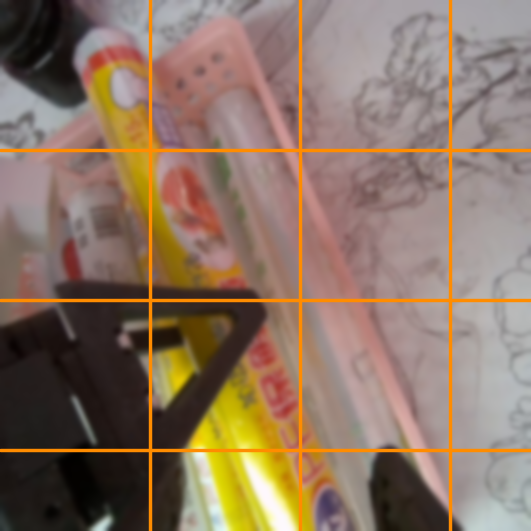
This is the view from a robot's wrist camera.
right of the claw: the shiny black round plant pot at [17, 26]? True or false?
False.
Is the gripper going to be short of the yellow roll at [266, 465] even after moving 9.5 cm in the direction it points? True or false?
False.
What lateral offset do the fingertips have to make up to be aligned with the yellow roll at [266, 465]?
Left 0.8 cm.
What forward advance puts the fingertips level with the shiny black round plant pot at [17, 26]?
Roughly 25.9 cm.
